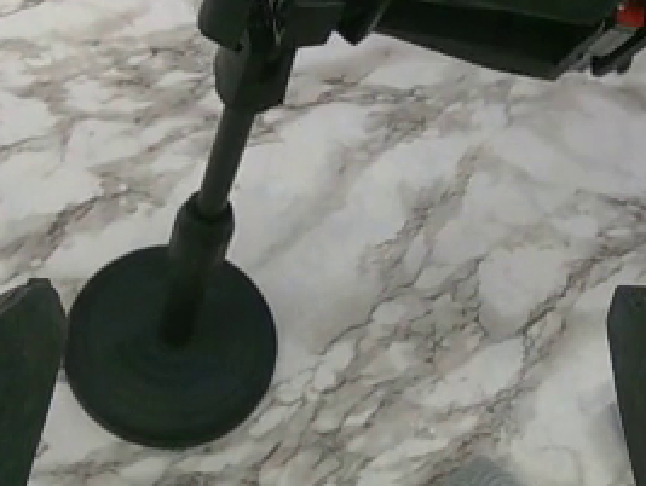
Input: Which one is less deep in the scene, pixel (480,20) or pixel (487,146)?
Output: Pixel (480,20).
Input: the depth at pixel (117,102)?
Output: 0.575 m.
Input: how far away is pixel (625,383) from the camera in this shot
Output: 0.138 m.
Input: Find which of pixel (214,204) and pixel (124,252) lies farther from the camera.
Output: Pixel (124,252).
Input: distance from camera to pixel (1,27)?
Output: 0.581 m.
